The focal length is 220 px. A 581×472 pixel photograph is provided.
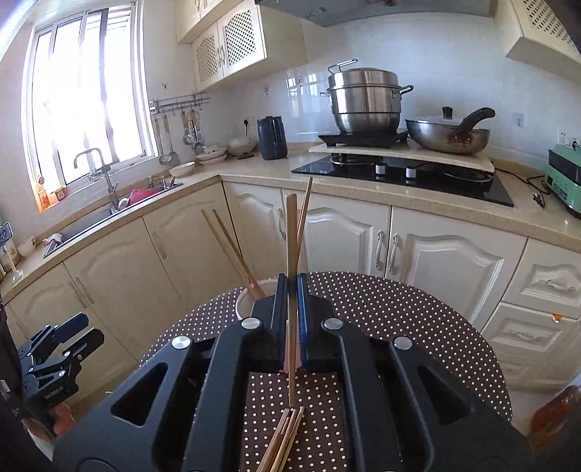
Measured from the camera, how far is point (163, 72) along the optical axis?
3.559 ft

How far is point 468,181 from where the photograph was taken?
0.55 metres

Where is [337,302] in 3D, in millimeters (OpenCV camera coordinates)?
(78, 136, 365)

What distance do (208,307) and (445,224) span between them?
0.57 m

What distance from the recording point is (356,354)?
2.46 inches

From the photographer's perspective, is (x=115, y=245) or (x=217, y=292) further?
(x=217, y=292)

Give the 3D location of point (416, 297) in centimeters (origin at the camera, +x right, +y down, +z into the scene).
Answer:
(21.7, 13.0, 33.4)

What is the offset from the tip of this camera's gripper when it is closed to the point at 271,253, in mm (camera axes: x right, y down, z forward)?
(-101, 107, 933)

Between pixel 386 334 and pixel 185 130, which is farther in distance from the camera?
pixel 185 130

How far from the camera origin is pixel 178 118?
1279mm

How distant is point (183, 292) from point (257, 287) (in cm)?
92.6

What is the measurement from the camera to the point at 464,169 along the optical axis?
58.7 cm

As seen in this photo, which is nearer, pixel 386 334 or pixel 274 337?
pixel 274 337

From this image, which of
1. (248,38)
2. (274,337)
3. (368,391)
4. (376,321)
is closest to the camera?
(368,391)

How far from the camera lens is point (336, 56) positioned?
939 millimetres

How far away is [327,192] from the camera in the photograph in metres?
0.68

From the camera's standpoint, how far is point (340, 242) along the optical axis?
0.74 metres

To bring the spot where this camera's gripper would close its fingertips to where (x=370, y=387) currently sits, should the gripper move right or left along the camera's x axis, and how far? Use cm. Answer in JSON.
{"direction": "right", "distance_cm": 2.1}

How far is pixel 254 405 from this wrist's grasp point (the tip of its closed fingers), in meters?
0.22

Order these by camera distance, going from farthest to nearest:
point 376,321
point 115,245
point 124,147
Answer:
point 124,147
point 115,245
point 376,321

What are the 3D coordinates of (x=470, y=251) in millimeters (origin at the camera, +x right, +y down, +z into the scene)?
(462, 71, 442)

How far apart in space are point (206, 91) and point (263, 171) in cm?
97.8

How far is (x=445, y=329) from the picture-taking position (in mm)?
259

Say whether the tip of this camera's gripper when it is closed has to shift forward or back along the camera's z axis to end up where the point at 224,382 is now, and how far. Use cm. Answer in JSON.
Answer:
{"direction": "back", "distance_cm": 8.0}

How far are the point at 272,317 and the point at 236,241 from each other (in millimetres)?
1160

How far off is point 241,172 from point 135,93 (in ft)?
3.50

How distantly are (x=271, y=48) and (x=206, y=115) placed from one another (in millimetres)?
781
